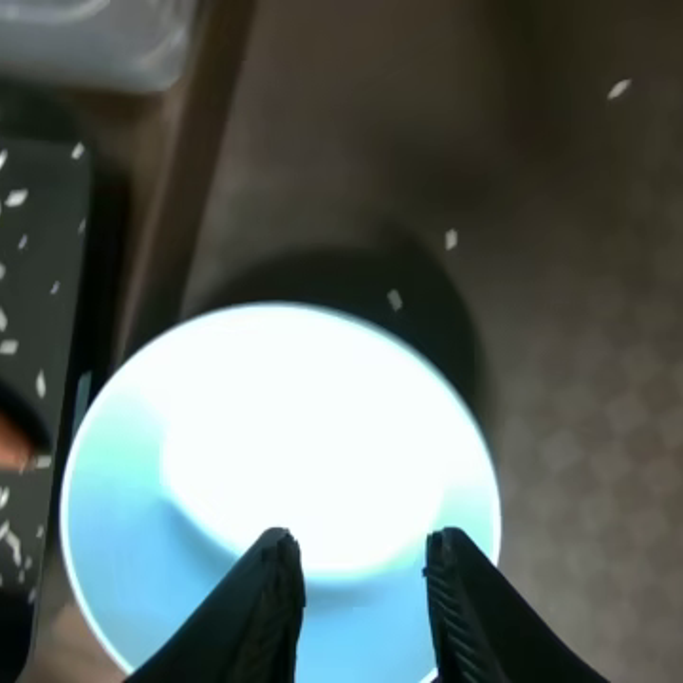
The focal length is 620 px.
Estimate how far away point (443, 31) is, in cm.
20.2
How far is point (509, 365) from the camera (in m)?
0.207
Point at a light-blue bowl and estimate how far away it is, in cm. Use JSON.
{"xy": [262, 363], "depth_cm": 19.8}
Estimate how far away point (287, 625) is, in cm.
8.7
